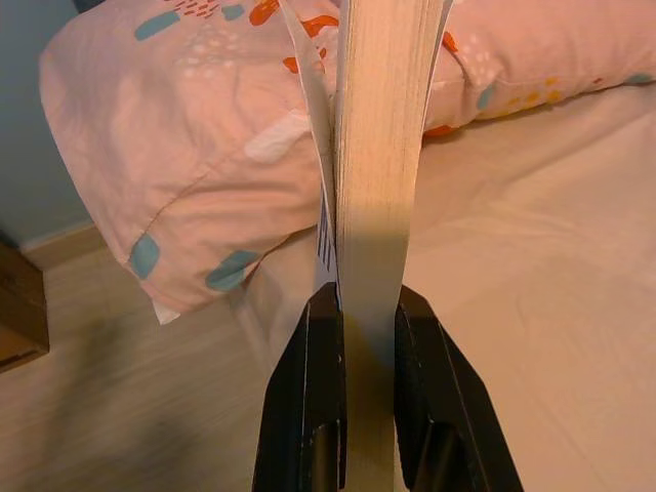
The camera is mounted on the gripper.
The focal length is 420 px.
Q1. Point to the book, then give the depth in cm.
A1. (376, 155), 8.3 centimeters

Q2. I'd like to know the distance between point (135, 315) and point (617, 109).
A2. roughly 81.7 centimeters

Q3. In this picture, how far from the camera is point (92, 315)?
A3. roughly 81.1 centimeters

